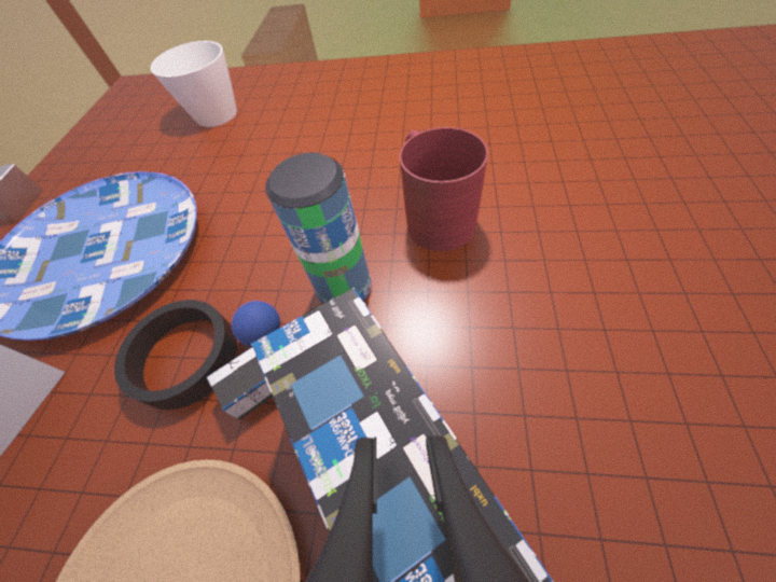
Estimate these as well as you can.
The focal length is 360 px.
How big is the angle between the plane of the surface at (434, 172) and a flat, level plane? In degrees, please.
89
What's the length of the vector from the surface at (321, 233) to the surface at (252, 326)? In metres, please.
0.104
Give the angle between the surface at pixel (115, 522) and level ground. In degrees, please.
28
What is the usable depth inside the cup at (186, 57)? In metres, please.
0.073
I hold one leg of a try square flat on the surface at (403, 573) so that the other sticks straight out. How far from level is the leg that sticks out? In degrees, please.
90
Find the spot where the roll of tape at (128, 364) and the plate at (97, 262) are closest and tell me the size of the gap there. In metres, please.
0.032
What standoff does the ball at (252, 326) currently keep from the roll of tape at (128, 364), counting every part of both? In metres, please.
0.007
